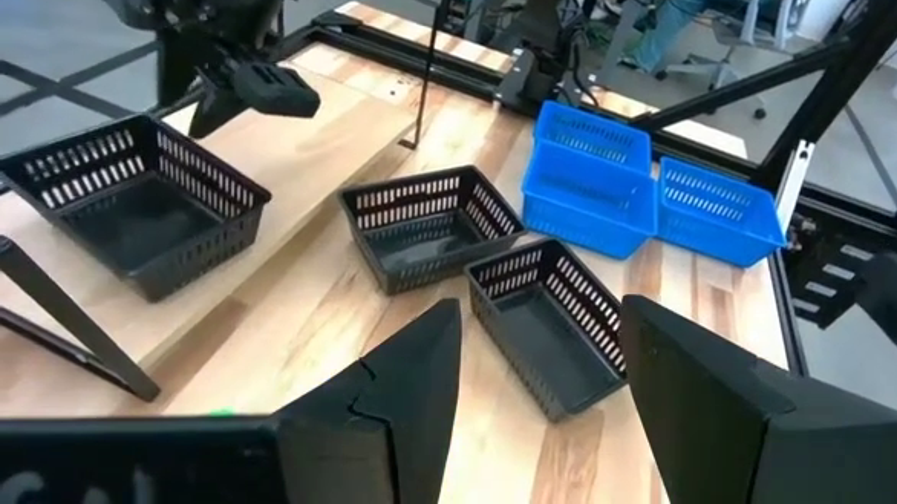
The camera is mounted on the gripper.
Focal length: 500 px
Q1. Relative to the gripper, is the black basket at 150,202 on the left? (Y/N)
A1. Y

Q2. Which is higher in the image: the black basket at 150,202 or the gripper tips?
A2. the black basket at 150,202

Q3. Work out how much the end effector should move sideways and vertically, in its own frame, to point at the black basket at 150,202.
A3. 307 mm left / 64 mm down

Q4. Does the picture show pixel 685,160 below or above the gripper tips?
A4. above

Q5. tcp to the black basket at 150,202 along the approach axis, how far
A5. 308 mm

